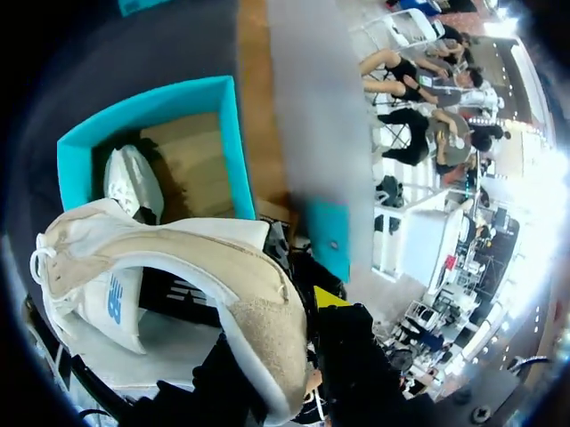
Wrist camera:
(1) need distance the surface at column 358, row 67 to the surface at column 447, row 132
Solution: Around 139.4 cm
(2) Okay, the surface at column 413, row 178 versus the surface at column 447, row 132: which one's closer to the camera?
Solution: The surface at column 447, row 132
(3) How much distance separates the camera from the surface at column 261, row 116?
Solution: Around 102.2 cm
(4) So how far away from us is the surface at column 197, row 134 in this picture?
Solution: Around 29.3 cm
